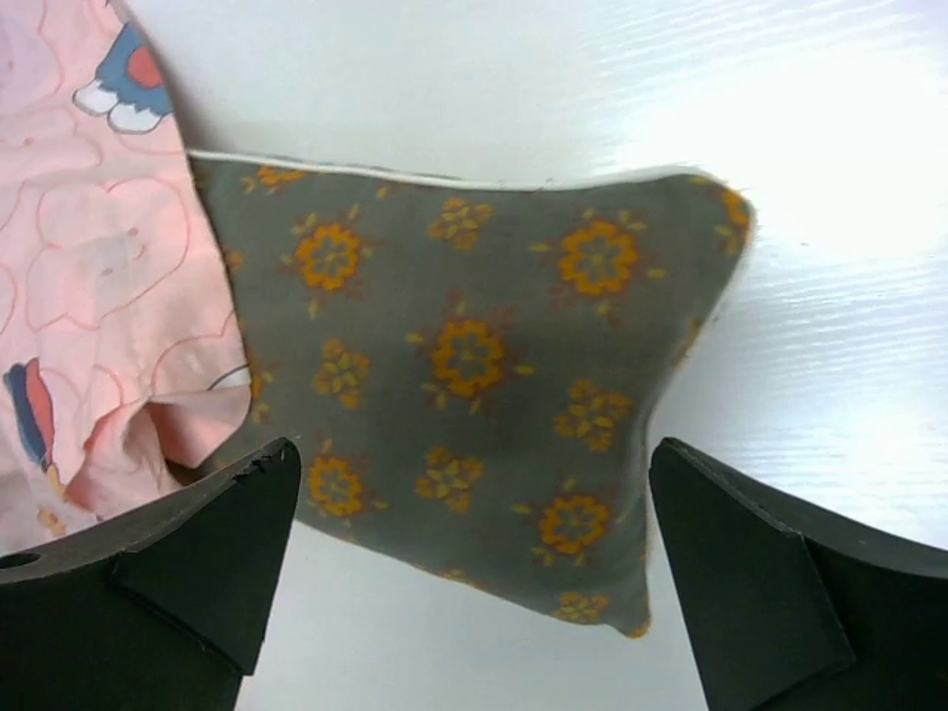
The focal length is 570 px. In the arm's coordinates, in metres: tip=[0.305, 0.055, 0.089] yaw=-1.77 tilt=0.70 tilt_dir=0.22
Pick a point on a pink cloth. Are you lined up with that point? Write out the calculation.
Pink cloth: pixel (123, 363)
Where the gripper would land if lowered vertically: (513, 415)
Offset right in the picture ≈ -0.127 m
Offset up in the picture ≈ 0.016 m
Picture right, in the arm's axes = (cos(yaw), sin(yaw)) = (cos(-1.77), sin(-1.77)) = (-0.198, -0.980)
Picture up, in the arm's axes = (-sin(yaw), cos(yaw)) = (0.980, -0.198)
Move = offset right × picture right + offset up × picture up = -0.127 × (-0.198, -0.980) + 0.016 × (0.980, -0.198) = (0.041, 0.121) m
Goal = tip + move = (0.305, 0.055) + (0.041, 0.121) = (0.346, 0.176) m
Length of the move = √(0.041² + 0.121²) = 0.128 m
Lined up (within 0.02 m)? 0.128 ≥ 0.02, so no
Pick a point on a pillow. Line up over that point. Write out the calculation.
Pillow: pixel (465, 354)
Where the gripper would land if lowered vertically: (513, 415)
Offset right in the picture ≈ -0.015 m
Offset up in the picture ≈ 0.018 m
Picture right, in the arm's axes = (cos(yaw), sin(yaw)) = (cos(-1.77), sin(-1.77)) = (-0.198, -0.980)
Picture up, in the arm's axes = (-sin(yaw), cos(yaw)) = (0.980, -0.198)
Move = offset right × picture right + offset up × picture up = -0.015 × (-0.198, -0.980) + 0.018 × (0.980, -0.198) = (0.021, 0.011) m
Goal = tip + move = (0.305, 0.055) + (0.021, 0.011) = (0.326, 0.066) m
Length of the move = √(0.021² + 0.011²) = 0.024 m
Already lined up (within 0.02 m)? 0.024 ≥ 0.02, so no
